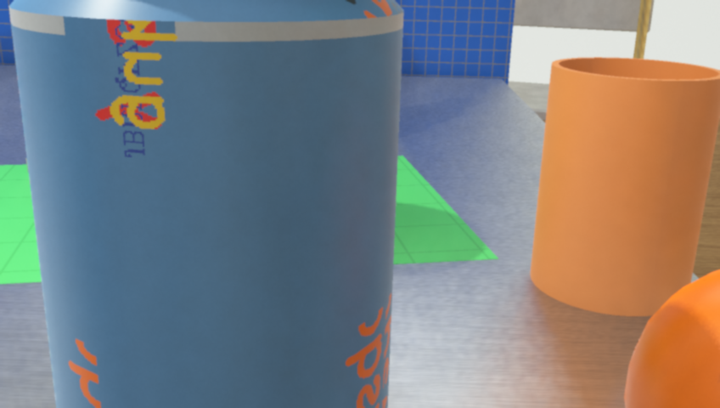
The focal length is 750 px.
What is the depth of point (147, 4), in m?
0.126
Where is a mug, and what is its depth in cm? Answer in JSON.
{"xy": [623, 181], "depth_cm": 30.3}
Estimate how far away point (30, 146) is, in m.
0.148
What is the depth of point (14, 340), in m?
0.287
